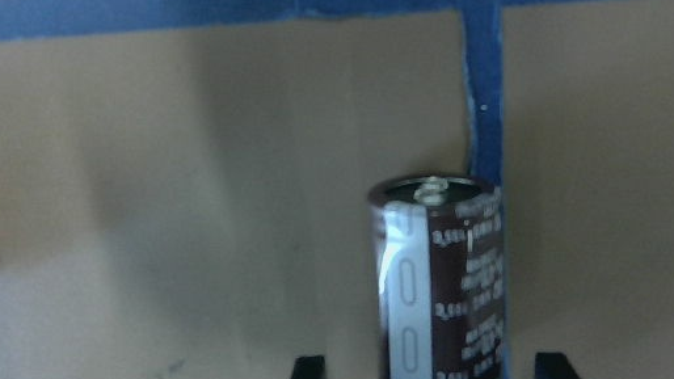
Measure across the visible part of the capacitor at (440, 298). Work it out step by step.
True span ~ 2.8 cm
Opposite edges: (380, 302), (503, 295)
Span in pixels = sqrt((503 - 380)**2 + (302 - 295)**2) = 123 px
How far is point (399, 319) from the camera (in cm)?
13.1
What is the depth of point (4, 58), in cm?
13.9
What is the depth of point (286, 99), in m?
0.15
